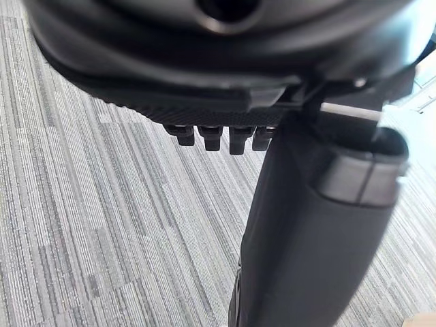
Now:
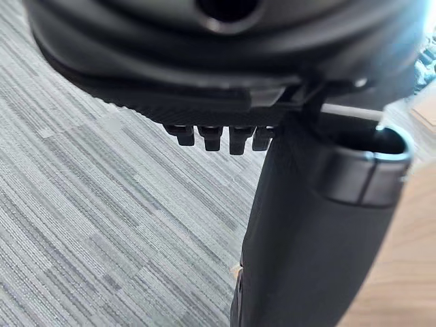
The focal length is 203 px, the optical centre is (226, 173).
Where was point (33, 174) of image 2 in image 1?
[77, 150]
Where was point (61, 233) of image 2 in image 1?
[73, 214]
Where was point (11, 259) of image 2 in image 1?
[17, 221]
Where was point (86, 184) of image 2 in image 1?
[117, 176]
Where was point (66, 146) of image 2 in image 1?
[116, 135]
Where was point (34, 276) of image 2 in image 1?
[28, 247]
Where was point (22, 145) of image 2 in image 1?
[80, 121]
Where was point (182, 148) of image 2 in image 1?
[218, 173]
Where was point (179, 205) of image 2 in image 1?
[192, 229]
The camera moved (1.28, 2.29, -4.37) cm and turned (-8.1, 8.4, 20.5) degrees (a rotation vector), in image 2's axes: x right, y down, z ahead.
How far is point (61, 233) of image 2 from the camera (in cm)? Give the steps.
In image 1: (73, 214)
Lens distortion: small
With the camera's turn undone = (73, 214) rotated by (8.1, -8.4, -20.5) degrees = (51, 249)
Disparity in y = 249 − 233 = 16 px
Pixels from centre = 249 − 173 = 76 px
Depth = (focal length × move down − pixels from centre × move ahead) / disparity = (203 × 2.29 − 76 × (-4.37)) / 16 = (464.87 − (-332.12)) / 16 = 796.99 / 16 = 49.8 cm
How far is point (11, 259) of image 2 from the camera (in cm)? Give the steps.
In image 1: (17, 221)
Lens distortion: too large to triangulate
Depth ≈ 42.7 cm
